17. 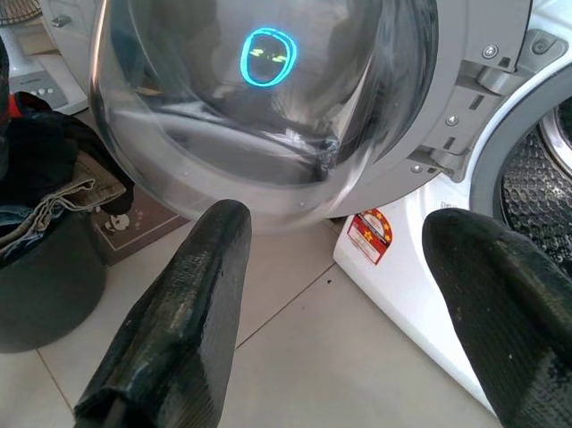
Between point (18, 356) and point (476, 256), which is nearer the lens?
point (476, 256)
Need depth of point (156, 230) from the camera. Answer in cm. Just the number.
75.4
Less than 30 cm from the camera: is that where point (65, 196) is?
no
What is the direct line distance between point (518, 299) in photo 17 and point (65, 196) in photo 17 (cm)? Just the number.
44.3
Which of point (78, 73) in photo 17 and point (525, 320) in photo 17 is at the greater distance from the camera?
point (78, 73) in photo 17
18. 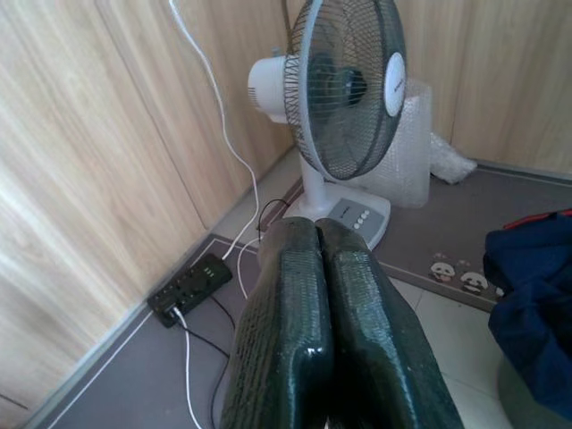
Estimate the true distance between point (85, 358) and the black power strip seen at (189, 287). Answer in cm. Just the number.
26.1
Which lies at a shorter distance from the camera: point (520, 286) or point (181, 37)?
point (520, 286)
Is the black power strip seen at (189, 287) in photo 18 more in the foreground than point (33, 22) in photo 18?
no
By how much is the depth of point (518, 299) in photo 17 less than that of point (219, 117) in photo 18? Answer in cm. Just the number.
86.2
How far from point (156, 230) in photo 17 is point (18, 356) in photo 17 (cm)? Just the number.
30.3
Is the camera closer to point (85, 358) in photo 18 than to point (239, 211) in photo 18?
yes
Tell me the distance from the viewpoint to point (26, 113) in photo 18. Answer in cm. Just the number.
56.6
